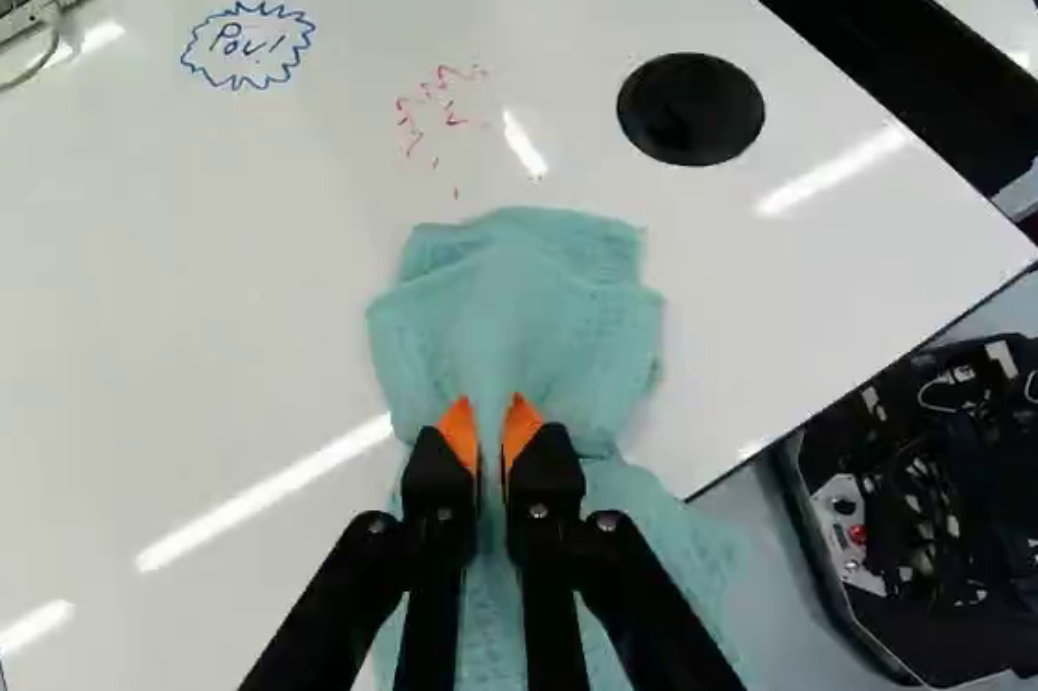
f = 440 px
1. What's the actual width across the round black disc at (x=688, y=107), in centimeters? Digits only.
9.1
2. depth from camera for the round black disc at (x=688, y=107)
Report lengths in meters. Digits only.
0.279
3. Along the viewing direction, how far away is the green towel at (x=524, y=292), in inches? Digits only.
8.5
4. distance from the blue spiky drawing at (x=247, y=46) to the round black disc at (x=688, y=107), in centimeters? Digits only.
32.9
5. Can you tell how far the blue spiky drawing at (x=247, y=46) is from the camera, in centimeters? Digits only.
33.9
